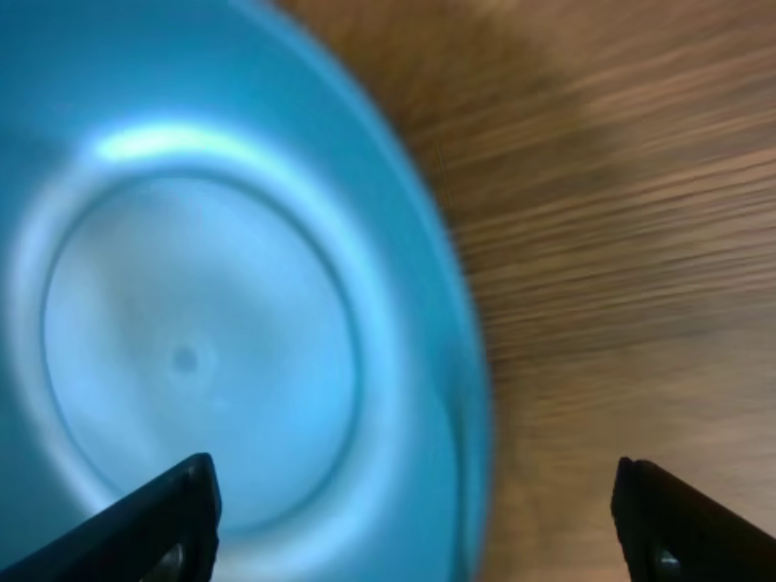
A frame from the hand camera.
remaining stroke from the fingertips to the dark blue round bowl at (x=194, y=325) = 0.07 metres.
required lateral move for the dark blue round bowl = Left.
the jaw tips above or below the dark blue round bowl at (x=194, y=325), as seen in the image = Below.
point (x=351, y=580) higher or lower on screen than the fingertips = Lower.
